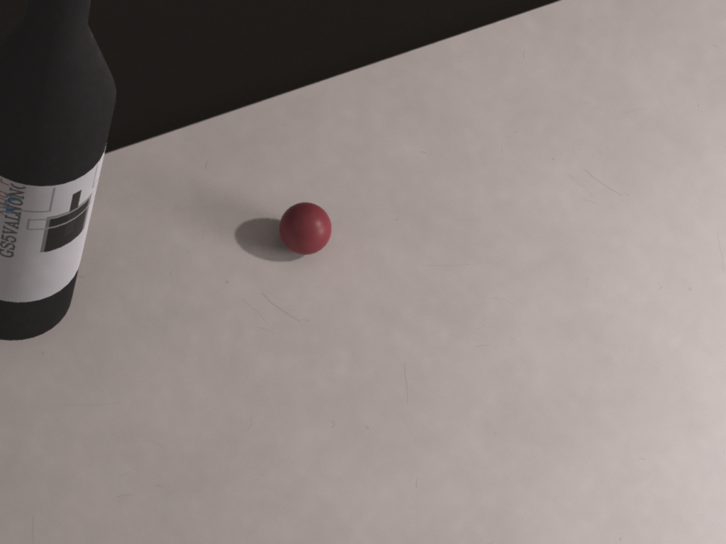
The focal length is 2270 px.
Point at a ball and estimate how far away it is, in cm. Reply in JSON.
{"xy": [305, 228], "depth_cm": 137.6}
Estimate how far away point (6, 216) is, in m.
1.22
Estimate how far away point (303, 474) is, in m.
1.31
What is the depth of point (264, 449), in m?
1.31
